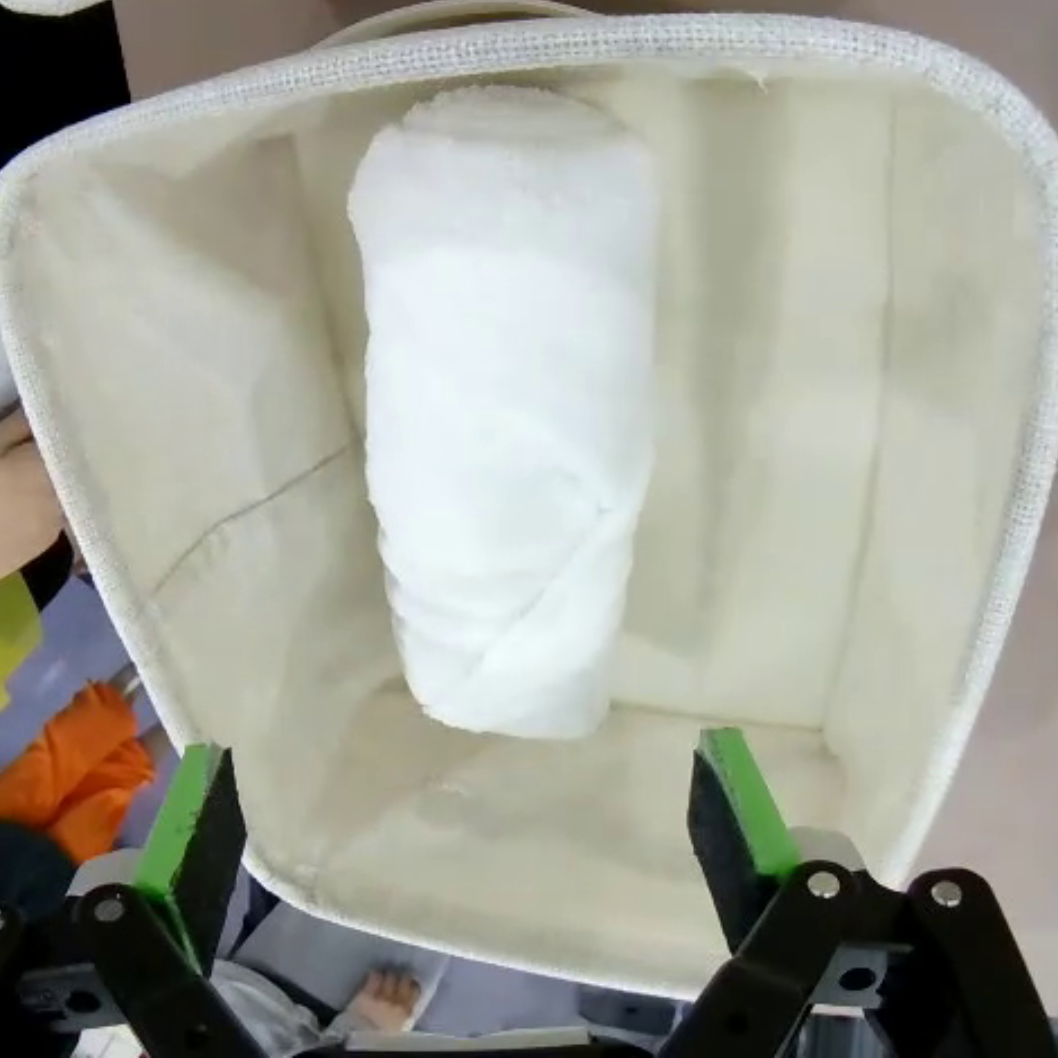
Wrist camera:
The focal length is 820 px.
The width across the white towel at (507, 404) works out to 0.083 m.
